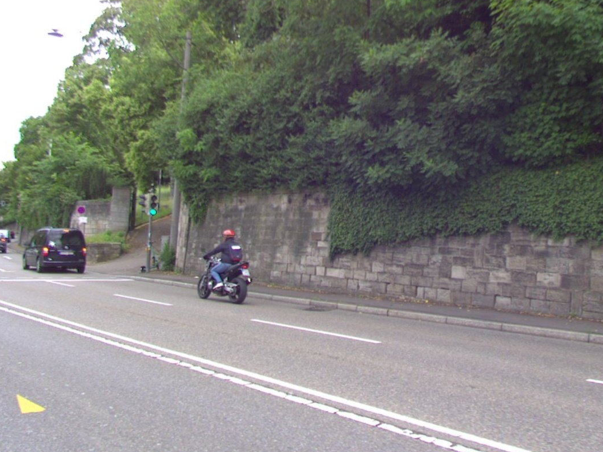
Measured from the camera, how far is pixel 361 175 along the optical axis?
14.9 meters

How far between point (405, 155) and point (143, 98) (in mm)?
23914

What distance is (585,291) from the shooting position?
10373 mm

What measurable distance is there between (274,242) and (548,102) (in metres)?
9.53

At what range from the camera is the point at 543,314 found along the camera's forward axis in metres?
10.3

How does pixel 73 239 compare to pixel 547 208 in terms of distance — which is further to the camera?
pixel 73 239

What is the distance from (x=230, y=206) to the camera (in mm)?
20141

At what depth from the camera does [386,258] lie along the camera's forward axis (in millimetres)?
14107

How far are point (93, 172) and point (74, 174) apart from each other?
12.9ft

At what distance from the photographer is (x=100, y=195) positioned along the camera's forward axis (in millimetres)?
36087

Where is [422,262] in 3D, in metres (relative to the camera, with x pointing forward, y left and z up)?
(13.34, -2.87, -0.84)

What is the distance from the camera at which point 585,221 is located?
34.1 feet

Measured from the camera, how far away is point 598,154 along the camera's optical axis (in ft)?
33.7

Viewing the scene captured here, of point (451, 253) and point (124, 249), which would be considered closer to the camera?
point (451, 253)

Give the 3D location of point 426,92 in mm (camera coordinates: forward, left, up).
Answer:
(12743, -2836, 2945)

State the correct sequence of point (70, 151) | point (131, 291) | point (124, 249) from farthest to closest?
point (70, 151) → point (124, 249) → point (131, 291)

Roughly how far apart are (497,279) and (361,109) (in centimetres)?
574

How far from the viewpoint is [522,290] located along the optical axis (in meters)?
11.3

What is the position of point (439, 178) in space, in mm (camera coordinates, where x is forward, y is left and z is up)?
(12466, -3074, 1026)

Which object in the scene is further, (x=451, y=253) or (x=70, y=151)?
(x=70, y=151)

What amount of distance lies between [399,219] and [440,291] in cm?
201

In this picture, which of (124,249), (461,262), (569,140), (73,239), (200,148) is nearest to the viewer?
(569,140)

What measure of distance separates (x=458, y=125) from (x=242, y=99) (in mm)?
7311
